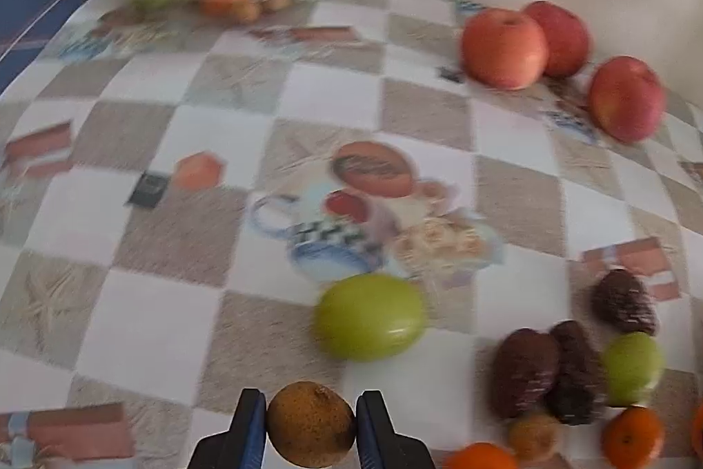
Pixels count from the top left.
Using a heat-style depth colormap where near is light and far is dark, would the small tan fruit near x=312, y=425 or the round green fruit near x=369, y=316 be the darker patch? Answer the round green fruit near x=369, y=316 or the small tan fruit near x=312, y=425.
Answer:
the round green fruit
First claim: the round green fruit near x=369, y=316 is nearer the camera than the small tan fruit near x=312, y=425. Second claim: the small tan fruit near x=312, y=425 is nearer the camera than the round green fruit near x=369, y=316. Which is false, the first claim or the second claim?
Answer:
the first claim
